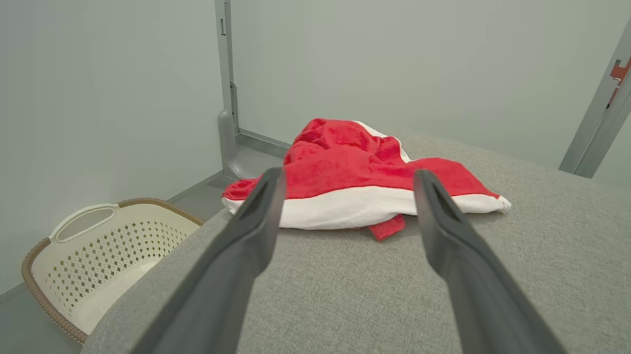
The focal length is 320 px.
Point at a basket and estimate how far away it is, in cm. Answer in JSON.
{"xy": [98, 256], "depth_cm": 60.0}
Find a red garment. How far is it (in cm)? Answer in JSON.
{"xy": [360, 178], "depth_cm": 30.3}
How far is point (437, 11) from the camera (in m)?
0.729
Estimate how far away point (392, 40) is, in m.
0.797
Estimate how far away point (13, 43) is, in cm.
42.6
